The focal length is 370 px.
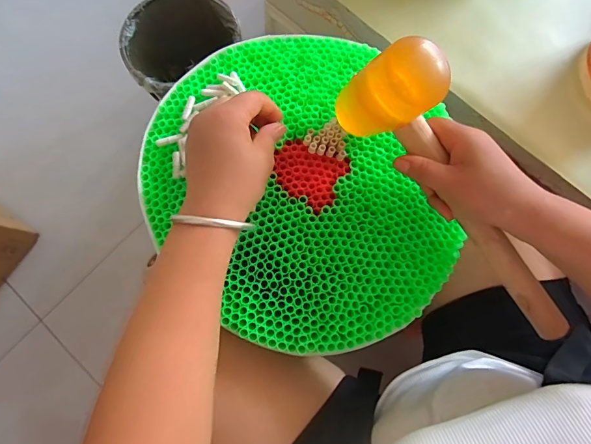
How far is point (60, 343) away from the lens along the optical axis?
2.859 feet

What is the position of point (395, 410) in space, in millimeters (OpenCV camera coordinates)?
(103, 190, 401)

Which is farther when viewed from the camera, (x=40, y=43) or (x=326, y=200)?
(x=40, y=43)

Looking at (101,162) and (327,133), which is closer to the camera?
(327,133)

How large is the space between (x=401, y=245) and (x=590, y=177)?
24.9cm

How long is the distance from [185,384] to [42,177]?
2.827ft

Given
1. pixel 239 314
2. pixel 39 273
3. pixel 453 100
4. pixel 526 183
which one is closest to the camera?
pixel 526 183

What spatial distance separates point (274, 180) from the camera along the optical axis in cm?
39.2

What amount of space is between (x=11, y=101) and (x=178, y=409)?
3.312 feet

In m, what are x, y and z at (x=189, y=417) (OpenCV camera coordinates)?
(-0.069, 0.126, 0.265)

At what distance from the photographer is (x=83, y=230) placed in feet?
2.99

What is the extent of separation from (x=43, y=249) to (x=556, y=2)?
1.09 m

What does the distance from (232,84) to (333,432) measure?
44.0cm

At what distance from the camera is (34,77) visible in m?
0.93

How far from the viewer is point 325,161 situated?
0.40m

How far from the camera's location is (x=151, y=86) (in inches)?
27.18

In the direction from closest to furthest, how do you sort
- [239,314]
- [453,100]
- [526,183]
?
1. [526,183]
2. [239,314]
3. [453,100]

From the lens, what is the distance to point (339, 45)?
41.5 cm

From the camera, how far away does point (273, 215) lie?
1.265 feet

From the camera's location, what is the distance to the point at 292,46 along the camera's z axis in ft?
1.36

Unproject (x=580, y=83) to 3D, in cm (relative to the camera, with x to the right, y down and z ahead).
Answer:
(35.8, -17.4, 43.7)

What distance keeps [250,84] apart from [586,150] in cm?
40.1

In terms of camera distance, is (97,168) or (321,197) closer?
(321,197)
